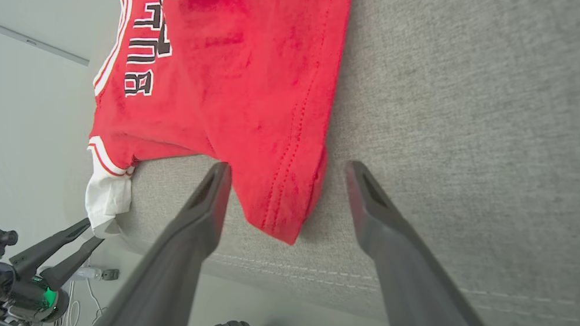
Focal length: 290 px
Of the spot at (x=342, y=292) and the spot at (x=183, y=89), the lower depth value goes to the spot at (x=342, y=292).
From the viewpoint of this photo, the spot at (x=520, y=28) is 90 mm away.
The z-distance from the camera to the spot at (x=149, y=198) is 265 mm.
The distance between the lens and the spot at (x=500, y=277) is 94 mm.
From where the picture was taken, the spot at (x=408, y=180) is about 113 mm away.
